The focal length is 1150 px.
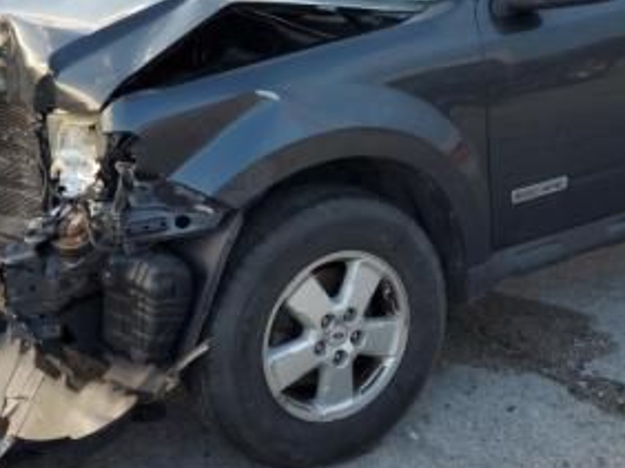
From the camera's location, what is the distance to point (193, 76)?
3269 mm

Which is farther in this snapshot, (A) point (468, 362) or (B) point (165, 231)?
(A) point (468, 362)

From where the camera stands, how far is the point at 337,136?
3.32 metres

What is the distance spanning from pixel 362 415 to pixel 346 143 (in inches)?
33.6

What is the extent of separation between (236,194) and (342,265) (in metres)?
0.50

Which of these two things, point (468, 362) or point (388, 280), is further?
point (468, 362)

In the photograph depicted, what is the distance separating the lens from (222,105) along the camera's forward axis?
3.21m

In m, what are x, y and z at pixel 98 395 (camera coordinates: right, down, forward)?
(-0.58, 0.44, 3.25)

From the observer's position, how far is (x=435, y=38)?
3.57m

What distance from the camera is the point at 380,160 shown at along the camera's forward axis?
3548 mm

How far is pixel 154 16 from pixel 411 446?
155cm

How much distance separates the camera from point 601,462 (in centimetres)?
354

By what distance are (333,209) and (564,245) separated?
106cm

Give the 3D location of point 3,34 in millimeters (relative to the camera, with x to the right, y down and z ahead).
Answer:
(-939, -609, 3536)

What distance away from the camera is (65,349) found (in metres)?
3.32

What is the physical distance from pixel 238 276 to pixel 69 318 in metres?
0.48

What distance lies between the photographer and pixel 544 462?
356 cm

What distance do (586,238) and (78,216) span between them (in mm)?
1847

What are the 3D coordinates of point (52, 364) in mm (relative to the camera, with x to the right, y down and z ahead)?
(-742, 370, 3397)

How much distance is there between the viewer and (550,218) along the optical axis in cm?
398
